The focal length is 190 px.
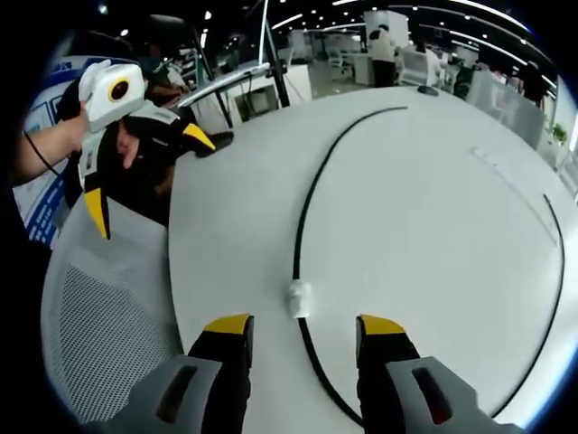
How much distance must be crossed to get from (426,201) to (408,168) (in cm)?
6.9

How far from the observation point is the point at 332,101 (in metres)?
0.471

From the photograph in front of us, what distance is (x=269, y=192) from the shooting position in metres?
0.262

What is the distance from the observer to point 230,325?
0.280ft

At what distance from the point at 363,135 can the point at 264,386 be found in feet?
1.318

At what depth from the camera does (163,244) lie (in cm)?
25.0

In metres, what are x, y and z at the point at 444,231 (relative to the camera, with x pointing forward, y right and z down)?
(0.175, 0.171, 0.007)

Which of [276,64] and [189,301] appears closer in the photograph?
[189,301]

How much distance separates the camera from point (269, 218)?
23.2 centimetres

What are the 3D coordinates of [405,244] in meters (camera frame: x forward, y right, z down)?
(0.178, 0.113, 0.020)

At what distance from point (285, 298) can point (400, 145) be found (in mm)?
314

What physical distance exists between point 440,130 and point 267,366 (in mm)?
529

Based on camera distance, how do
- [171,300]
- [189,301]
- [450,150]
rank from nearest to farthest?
[189,301] → [171,300] → [450,150]

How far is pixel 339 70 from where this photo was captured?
3325 mm

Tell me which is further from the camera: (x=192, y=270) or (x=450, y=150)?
(x=450, y=150)

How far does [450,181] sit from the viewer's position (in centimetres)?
21.8

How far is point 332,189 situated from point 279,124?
272mm

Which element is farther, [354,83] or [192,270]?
[354,83]

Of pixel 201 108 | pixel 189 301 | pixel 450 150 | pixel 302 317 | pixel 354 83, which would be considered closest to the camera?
pixel 302 317

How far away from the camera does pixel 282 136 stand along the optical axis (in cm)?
36.6

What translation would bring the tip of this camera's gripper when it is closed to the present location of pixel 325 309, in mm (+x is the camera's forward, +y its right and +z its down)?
(30, 21, 12)

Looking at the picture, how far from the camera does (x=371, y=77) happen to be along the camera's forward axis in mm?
2613

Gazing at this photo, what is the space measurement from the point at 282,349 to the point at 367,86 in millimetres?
4174

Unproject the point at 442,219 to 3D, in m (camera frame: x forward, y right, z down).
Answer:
(0.184, 0.178, -0.007)

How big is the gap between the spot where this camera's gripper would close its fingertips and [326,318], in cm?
3.8

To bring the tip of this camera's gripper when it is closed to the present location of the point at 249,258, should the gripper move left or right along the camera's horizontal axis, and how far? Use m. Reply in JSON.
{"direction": "left", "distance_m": 0.056}

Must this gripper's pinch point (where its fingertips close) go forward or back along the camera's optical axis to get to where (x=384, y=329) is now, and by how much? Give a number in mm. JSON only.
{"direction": "back", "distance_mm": 49}
